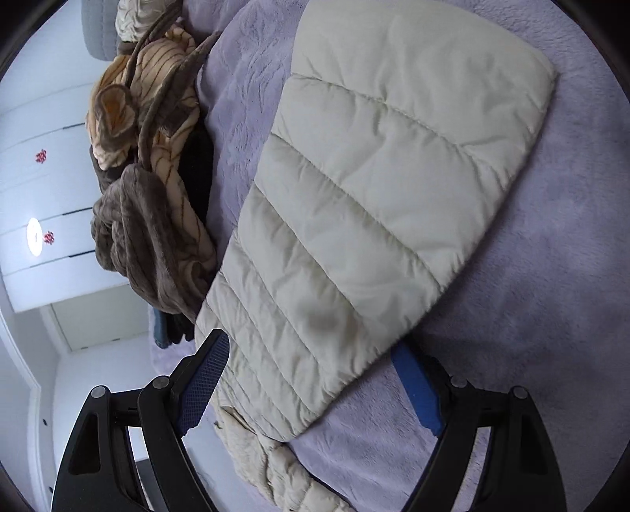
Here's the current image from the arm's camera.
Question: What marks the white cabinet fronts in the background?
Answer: They have small red decorations on them.

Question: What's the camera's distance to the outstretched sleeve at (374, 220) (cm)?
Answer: about 9.3 cm

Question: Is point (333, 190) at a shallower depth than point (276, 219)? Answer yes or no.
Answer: yes

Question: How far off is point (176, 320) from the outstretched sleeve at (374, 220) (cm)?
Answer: about 46.2 cm

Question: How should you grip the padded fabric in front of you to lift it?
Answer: Pinch a fold of the fabric firmly between your fingers and lift slowly so it doesn't slip or snag.

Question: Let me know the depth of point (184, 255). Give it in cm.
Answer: about 24.5 cm

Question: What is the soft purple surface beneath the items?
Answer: A plush blanket or bedspread

